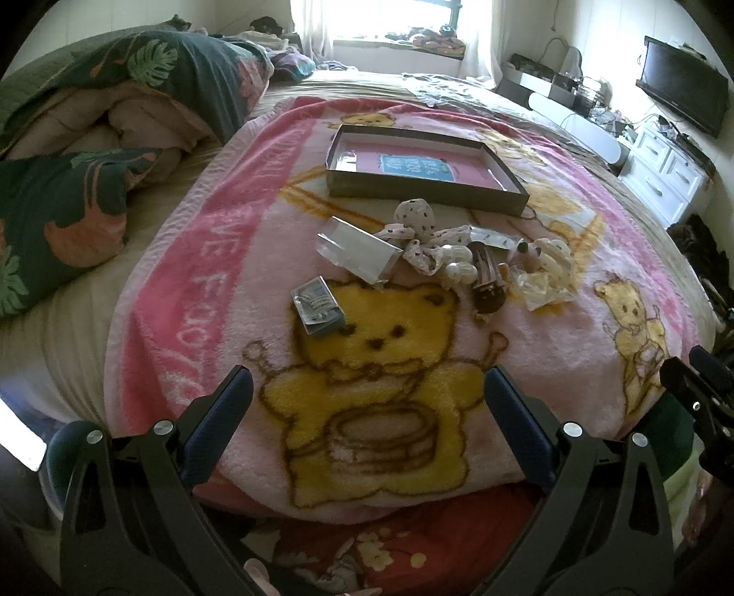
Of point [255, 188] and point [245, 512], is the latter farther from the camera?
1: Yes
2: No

2

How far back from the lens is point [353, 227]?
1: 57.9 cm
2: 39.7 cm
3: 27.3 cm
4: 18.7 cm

3

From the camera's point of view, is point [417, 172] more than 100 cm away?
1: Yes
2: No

2

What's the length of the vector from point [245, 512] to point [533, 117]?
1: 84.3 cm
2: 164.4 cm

2

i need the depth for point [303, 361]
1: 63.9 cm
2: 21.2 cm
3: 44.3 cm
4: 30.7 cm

2

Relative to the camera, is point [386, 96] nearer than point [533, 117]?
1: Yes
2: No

1

